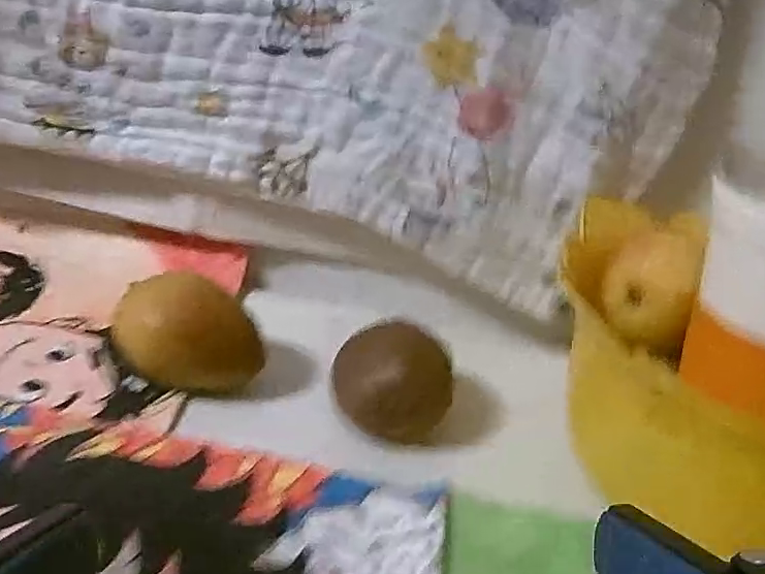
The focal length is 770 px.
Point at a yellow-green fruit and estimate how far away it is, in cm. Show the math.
Position in the image: (188, 335)
Opposite edges: (119, 301), (260, 371)
Span in the image = √((260 − 119)² + (371 − 301)²) = 157 px
Actual span ≈ 7.5 cm
Depth = focal length × actual span / span in the image = 770 × 7.5 / 157 = 36.8 cm
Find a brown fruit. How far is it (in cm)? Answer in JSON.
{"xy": [391, 381], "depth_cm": 33.5}
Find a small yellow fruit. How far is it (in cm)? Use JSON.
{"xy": [647, 286], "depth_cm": 31.9}
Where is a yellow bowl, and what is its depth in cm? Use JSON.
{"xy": [720, 461], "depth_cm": 24.4}
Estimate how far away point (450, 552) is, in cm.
29.1
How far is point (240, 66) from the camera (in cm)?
37.5
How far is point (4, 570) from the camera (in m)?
0.096
